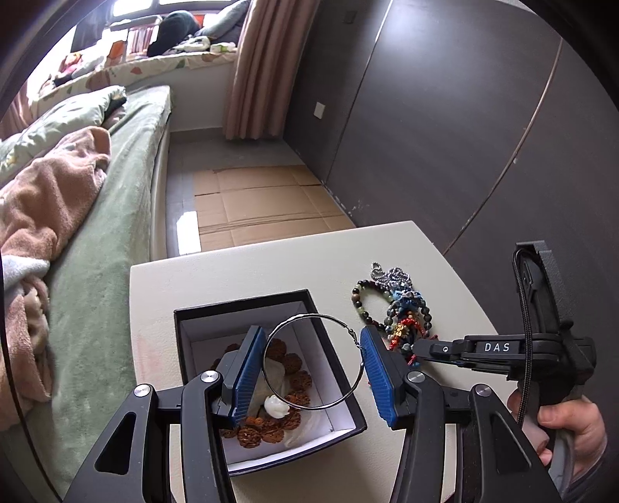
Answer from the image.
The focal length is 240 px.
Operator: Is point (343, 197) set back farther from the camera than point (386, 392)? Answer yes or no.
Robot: yes
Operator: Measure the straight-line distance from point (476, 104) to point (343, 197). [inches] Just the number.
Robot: 30
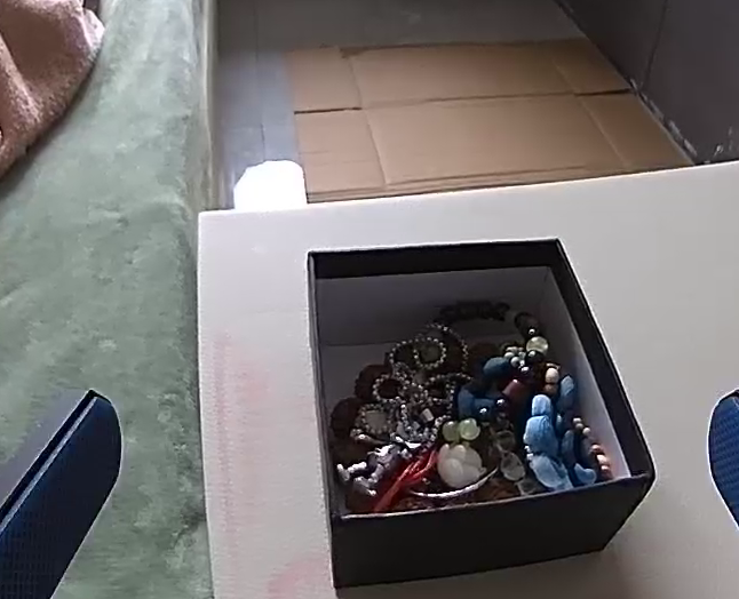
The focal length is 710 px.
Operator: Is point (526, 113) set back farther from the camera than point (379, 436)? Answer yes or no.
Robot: yes
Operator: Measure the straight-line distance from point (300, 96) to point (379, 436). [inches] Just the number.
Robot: 43
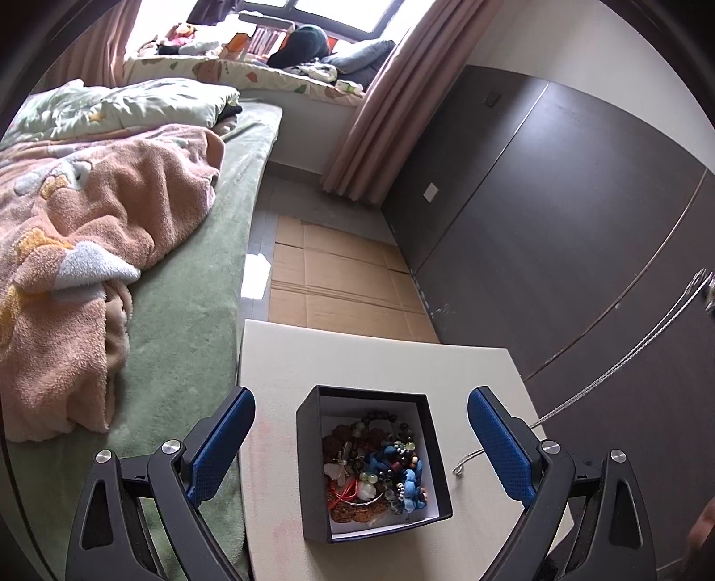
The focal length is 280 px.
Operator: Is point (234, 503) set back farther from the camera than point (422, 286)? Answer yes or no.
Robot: no
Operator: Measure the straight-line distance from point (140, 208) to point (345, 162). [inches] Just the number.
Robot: 53
